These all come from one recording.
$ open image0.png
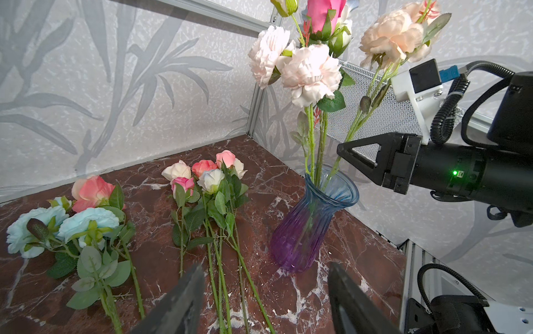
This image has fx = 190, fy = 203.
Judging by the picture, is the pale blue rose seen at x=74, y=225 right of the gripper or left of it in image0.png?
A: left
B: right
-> A
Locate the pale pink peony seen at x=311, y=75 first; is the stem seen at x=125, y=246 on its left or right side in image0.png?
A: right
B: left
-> B
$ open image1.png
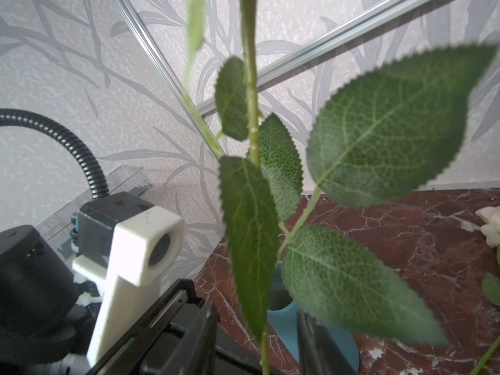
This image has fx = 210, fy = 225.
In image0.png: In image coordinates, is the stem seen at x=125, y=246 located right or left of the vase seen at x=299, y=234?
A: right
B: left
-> B
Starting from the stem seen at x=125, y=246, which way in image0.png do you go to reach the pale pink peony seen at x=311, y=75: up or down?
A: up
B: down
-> A
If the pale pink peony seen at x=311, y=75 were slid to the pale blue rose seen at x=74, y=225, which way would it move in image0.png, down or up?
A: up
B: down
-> B
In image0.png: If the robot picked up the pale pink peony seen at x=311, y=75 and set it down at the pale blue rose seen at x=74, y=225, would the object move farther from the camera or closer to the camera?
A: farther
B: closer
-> A
